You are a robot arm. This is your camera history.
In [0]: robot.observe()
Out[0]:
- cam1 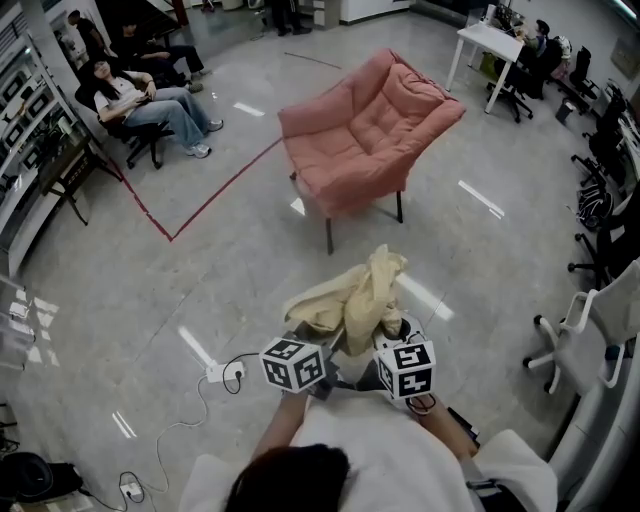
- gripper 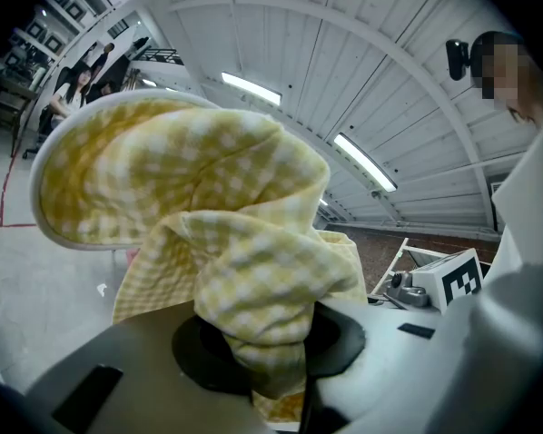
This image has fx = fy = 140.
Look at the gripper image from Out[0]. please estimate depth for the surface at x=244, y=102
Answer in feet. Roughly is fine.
7 feet
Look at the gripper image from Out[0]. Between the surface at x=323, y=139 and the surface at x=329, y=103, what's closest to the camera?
The surface at x=329, y=103
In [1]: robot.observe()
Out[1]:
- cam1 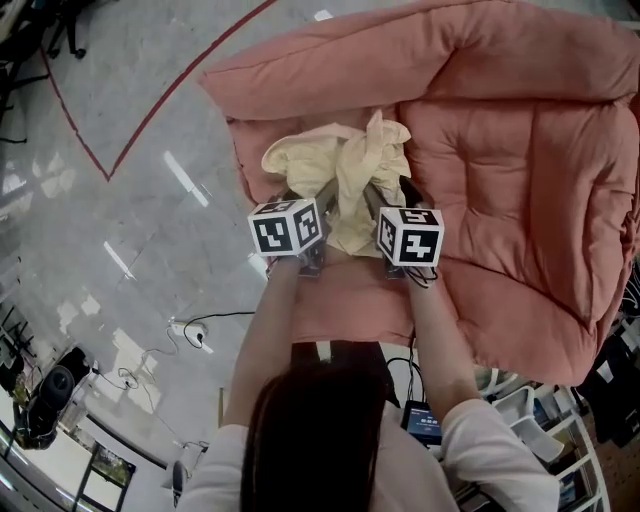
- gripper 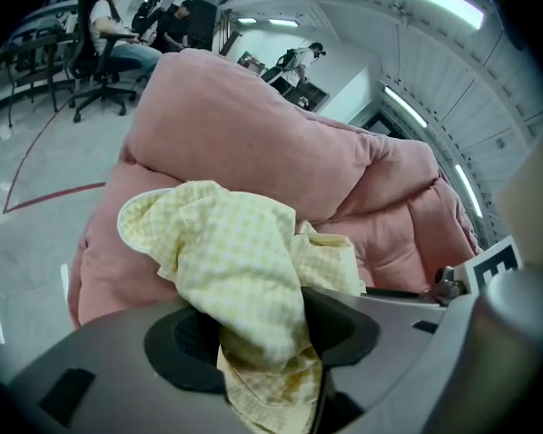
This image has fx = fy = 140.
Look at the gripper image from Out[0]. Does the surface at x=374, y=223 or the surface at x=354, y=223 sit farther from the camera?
The surface at x=354, y=223
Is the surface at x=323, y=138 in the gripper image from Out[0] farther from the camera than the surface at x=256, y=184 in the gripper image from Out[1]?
Yes
